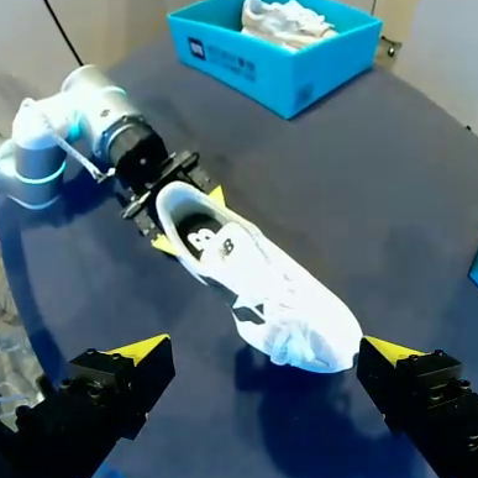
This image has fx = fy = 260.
Query: Suppose the black insole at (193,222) is to be moved into the shoe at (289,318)'s column of the photo. Is the needed shift toward the left?
Result: no
Query: A person stands across from the camera looking straight at it. To that person, is the black insole on the left or right side of the shoe?
Result: right
